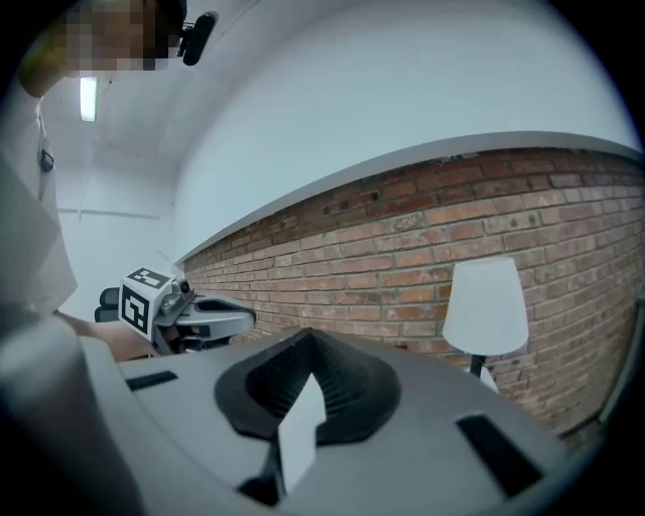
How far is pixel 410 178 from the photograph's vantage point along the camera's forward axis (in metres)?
0.426

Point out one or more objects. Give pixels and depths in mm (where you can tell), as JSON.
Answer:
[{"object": "lamp", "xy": [485, 302]}, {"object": "brick wall", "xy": [403, 243], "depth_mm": 449}]

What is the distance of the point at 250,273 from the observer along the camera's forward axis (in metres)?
0.852

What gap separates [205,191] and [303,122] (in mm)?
944

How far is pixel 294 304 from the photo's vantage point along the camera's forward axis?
0.676 m

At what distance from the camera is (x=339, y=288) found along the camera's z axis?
0.564 m

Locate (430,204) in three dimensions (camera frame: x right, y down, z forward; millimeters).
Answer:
(346, -165, 401)

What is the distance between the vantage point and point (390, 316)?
0.466 m

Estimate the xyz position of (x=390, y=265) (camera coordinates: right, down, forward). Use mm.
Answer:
(230, 28, 471)

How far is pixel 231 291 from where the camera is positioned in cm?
97.7

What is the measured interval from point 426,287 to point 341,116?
0.619 meters

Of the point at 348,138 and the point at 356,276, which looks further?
the point at 356,276

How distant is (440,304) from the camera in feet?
1.264

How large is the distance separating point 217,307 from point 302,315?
473mm

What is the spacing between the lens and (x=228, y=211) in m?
0.731

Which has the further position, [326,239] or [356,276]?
[326,239]

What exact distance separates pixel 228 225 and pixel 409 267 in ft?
2.774
